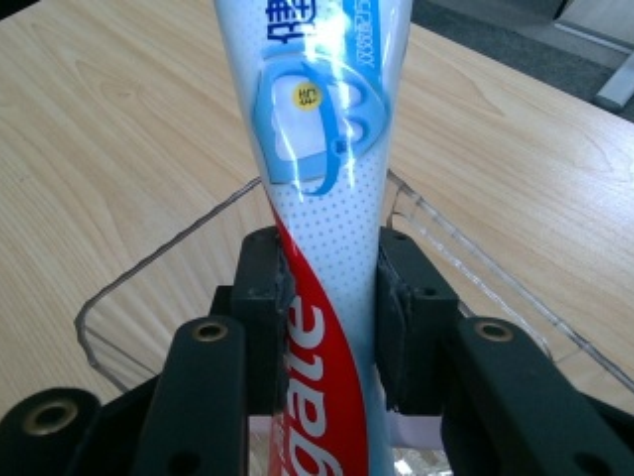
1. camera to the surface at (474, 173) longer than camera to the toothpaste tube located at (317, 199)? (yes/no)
Yes.
